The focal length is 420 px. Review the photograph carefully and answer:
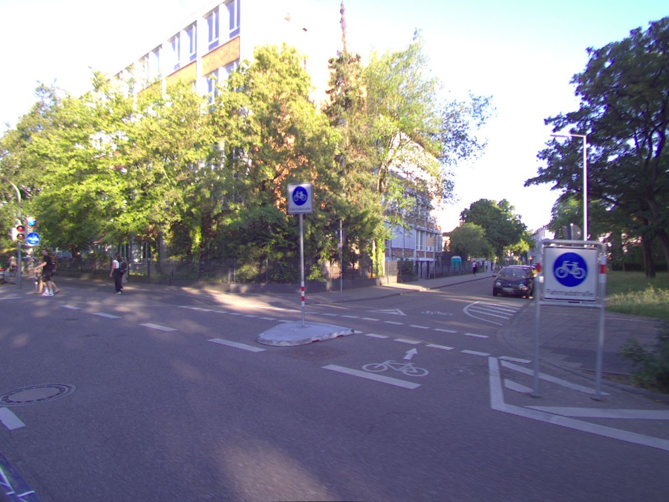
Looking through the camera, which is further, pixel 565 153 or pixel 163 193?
pixel 565 153

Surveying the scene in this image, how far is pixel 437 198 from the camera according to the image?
87.6 ft

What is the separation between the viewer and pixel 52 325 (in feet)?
30.8

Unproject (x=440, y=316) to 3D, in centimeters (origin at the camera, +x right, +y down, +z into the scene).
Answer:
(301, 182, 1203)

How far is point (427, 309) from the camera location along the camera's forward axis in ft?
45.1

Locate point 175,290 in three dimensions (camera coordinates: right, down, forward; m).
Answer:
(-7.44, 1.79, 19.27)

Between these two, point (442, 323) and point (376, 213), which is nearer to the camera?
point (442, 323)

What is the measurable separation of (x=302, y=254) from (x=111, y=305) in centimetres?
767

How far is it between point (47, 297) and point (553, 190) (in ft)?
103

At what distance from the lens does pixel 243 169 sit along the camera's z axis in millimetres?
20594

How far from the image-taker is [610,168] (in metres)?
27.9

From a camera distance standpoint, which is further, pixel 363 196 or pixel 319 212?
pixel 363 196

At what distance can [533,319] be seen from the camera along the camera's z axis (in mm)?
11491

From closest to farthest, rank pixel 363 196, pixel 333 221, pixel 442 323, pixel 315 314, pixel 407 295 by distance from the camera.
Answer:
pixel 442 323
pixel 315 314
pixel 333 221
pixel 407 295
pixel 363 196

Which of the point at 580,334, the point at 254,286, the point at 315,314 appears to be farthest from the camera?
the point at 254,286

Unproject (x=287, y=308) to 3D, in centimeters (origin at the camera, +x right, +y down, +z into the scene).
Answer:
(-153, 182, 1363)

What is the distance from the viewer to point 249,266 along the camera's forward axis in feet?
58.6

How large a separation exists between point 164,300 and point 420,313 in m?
9.29

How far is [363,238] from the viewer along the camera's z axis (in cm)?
2133

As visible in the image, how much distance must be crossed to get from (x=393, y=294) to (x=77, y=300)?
44.0ft

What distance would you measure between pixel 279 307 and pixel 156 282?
1072 cm

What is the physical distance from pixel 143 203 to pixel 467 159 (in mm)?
18800

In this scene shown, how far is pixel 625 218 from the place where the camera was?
89.2 feet
